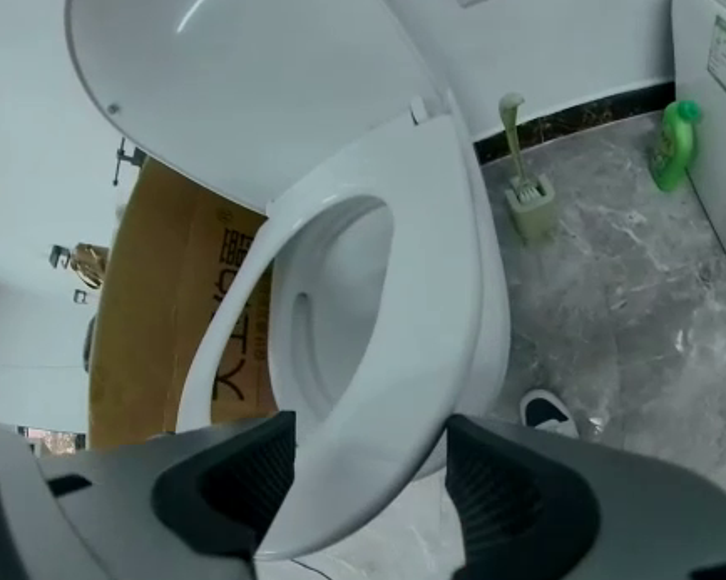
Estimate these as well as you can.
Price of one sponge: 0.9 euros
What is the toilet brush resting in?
A pale green holder
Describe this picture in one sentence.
A gripper with dark fingertips is held over a white toilet in a bathroom with a grey marbled floor, with a big cardboard sheet or box on one side and a brush and a green bottle on the other.
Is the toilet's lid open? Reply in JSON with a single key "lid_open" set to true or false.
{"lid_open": true}
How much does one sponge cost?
One sponge costs 0.9 euros.
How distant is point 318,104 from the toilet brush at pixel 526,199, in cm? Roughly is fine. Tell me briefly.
44 centimetres or so.
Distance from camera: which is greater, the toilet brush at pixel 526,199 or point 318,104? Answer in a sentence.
The more distant is the toilet brush at pixel 526,199.
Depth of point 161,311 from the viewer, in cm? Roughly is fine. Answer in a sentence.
The camera is 36 centimetres from point 161,311.
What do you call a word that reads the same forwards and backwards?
A palindrome
